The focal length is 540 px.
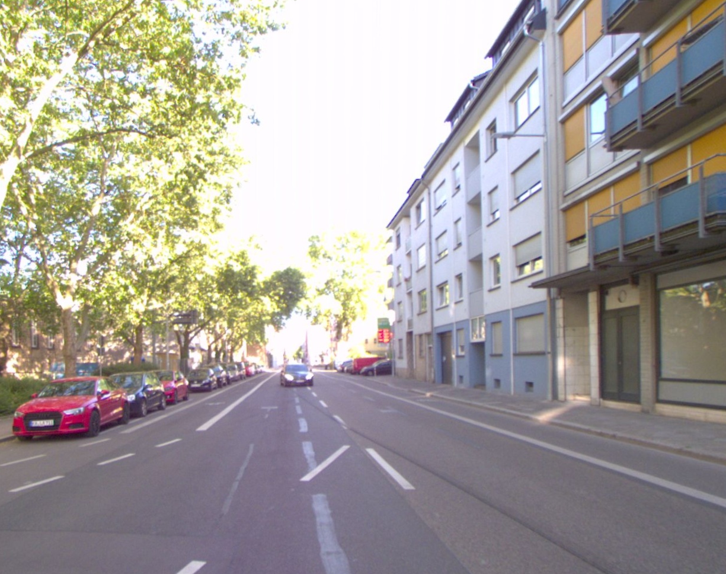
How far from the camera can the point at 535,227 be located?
20.4 m

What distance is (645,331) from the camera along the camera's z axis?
14.3 metres

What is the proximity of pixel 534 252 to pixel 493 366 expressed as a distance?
561 cm

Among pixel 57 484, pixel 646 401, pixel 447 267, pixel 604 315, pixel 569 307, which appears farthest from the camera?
pixel 447 267

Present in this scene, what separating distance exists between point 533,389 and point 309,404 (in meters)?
8.16

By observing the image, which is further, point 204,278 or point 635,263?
point 204,278

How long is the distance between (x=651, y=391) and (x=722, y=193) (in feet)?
17.7

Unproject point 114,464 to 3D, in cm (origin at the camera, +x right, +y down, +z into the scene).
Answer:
(-440, 309, 860)

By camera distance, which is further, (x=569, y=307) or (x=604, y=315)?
(x=569, y=307)

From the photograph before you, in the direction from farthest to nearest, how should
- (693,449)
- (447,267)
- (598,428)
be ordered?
(447,267), (598,428), (693,449)

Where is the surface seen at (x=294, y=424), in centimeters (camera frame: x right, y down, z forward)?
(-190, 367, 1387)

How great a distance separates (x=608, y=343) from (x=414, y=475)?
10.3 meters

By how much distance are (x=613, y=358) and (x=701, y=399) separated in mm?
3239

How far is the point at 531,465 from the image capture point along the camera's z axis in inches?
343

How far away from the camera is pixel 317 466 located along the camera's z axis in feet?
27.4

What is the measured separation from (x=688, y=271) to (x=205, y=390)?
26.6 m

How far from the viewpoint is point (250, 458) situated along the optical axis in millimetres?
9016

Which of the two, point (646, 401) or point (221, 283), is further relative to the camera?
point (221, 283)

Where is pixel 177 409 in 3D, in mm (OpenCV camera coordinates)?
(-7231, 4689, 19493)

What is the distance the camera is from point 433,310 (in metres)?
33.5

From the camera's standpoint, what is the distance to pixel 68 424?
1065 cm

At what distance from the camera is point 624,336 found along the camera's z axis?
15.3 metres

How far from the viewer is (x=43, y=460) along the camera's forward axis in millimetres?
9099
